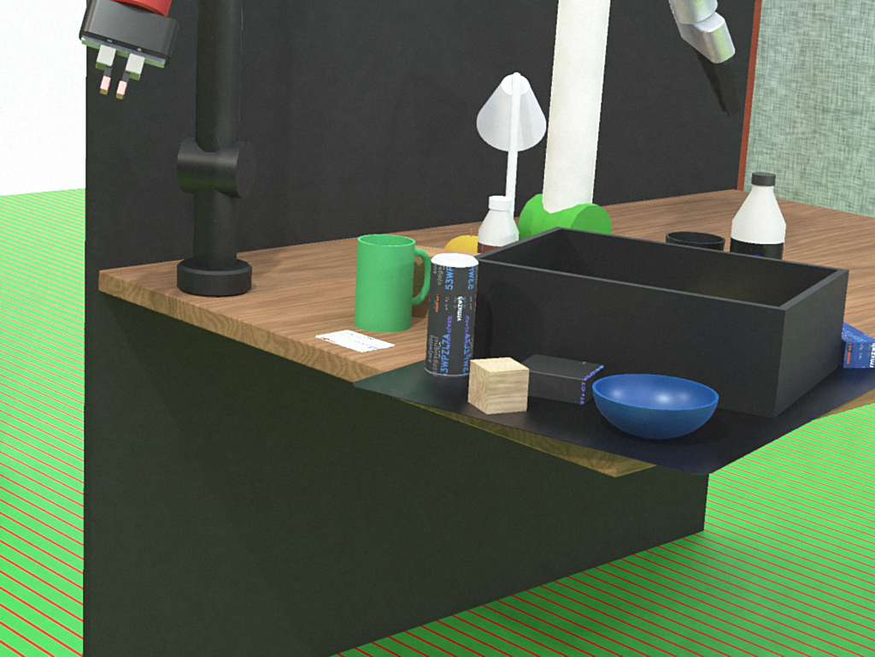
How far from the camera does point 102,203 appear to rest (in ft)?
7.870

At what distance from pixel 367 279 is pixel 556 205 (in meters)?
0.297

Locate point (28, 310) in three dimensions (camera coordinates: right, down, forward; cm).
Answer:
(-115.7, -5.2, 499.6)

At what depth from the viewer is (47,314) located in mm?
4960

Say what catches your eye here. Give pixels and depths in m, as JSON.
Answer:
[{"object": "bowl", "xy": [654, 397], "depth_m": 1.884}, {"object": "cube", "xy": [498, 385], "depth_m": 1.858}]

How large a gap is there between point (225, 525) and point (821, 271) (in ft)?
3.391

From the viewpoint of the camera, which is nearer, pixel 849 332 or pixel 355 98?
pixel 849 332

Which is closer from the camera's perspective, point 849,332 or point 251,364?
point 849,332

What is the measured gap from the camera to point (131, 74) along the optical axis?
198.2cm

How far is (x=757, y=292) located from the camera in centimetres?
214.9

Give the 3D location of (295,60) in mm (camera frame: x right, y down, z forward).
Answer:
(-208, -391, 2576)

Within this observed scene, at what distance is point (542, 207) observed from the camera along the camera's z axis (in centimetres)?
232.6

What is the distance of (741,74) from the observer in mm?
3321

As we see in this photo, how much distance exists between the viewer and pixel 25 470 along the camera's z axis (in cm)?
368.7

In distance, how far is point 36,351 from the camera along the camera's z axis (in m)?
4.585

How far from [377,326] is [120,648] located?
0.740 m

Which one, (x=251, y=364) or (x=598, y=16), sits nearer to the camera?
(x=598, y=16)

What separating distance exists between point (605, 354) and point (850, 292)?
694 millimetres
